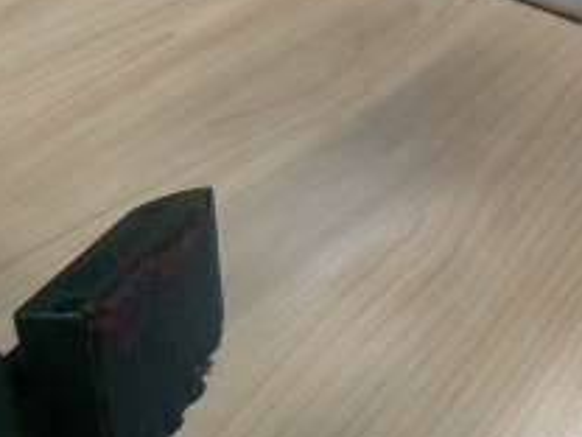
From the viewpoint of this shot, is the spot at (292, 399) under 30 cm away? yes
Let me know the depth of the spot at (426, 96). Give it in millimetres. 292 mm
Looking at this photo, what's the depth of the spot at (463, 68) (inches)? 12.0 in
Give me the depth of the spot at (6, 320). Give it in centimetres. 22.3 cm
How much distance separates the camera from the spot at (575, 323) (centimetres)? 22.4 cm
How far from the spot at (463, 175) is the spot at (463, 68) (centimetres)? 7.2 cm
